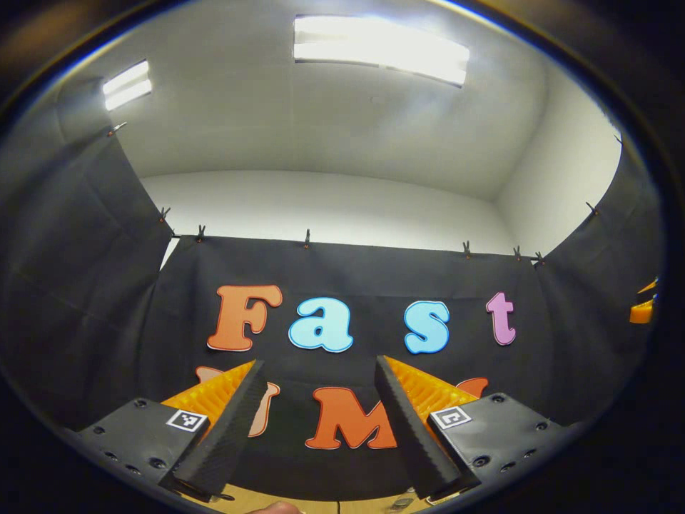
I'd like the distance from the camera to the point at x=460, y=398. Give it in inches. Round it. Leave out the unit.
3
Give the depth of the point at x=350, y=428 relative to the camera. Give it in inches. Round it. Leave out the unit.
16
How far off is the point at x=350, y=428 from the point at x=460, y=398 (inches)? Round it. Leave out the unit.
21
